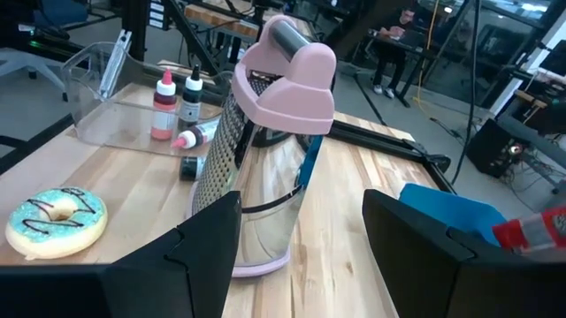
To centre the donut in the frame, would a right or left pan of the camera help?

Left

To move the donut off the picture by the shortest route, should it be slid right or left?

Left

